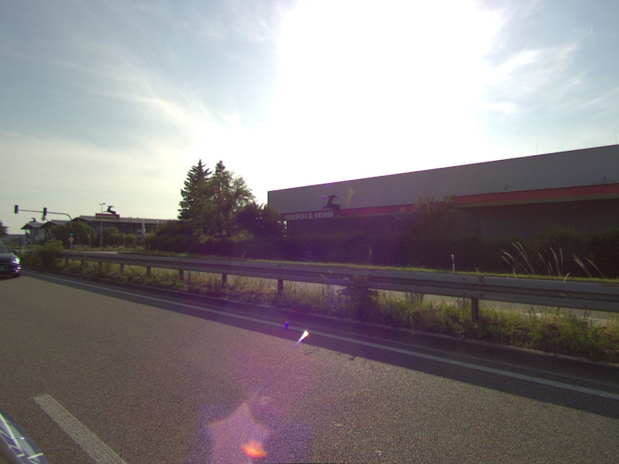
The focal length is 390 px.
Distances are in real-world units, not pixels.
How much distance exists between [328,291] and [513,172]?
30.6m

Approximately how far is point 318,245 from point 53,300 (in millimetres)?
28602

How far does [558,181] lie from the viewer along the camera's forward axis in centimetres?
3241

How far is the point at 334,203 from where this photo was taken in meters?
48.4

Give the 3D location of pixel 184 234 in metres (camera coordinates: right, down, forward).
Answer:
(-20.21, 0.39, 62.35)

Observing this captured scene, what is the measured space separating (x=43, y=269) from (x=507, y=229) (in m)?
35.0

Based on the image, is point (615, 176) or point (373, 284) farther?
point (615, 176)

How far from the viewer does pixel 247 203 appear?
43.2m

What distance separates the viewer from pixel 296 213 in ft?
173

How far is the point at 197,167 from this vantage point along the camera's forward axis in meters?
69.8

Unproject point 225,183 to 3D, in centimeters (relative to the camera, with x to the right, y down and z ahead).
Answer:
(-1098, -617, 5056)

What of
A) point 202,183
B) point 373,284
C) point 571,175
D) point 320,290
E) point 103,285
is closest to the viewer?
point 373,284

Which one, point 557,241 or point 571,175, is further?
point 571,175

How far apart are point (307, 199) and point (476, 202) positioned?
23691 mm

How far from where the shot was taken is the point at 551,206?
32.6 meters

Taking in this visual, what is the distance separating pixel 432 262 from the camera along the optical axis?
29.4m

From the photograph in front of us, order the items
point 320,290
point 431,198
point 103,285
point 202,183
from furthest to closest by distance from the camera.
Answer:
point 202,183
point 431,198
point 103,285
point 320,290

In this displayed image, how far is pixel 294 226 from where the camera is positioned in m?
53.4

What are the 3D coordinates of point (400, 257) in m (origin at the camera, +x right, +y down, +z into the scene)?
(7.36, 1.99, 31.15)

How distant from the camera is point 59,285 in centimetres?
1271

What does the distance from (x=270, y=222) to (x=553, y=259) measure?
2770 cm

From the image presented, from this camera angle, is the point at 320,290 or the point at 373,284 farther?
the point at 320,290

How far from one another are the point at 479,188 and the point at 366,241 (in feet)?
41.0
